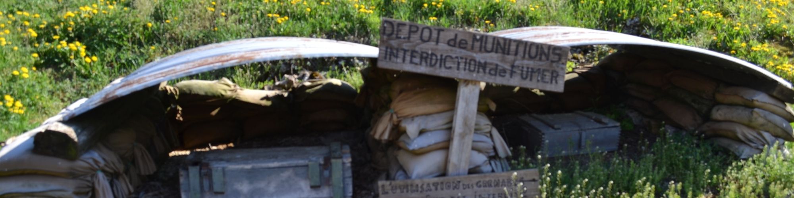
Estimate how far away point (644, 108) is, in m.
7.293
